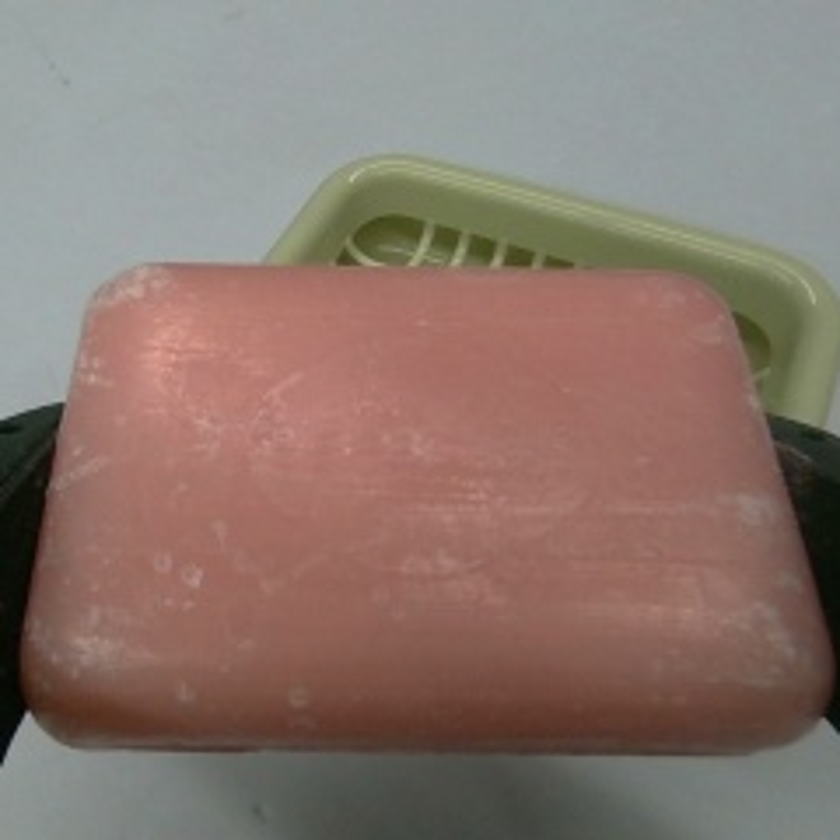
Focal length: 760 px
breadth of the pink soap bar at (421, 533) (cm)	5.0
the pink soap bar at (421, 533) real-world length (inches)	2.9
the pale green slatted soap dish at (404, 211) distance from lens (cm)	19.8
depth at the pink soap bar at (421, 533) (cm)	7.2
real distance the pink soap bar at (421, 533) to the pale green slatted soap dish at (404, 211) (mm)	142
